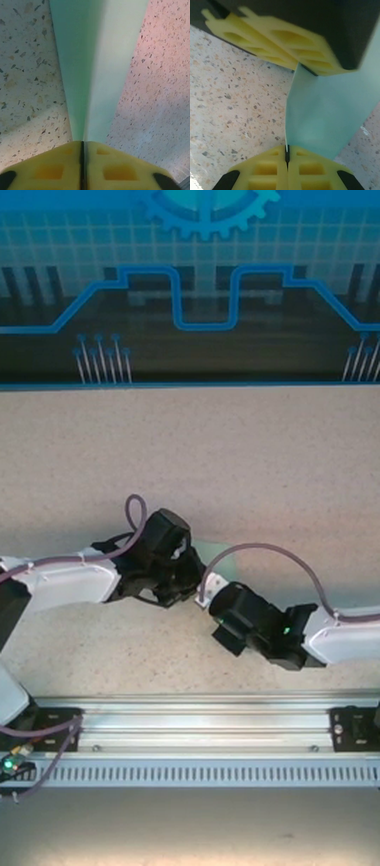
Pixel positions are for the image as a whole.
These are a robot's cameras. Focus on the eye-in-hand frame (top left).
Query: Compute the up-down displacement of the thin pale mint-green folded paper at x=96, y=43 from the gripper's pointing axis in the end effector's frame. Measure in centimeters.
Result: up: 3.8
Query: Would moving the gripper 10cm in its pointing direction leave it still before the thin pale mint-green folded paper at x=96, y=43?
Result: No
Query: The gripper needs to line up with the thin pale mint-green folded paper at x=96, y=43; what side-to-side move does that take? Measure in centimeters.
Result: right: 0.7
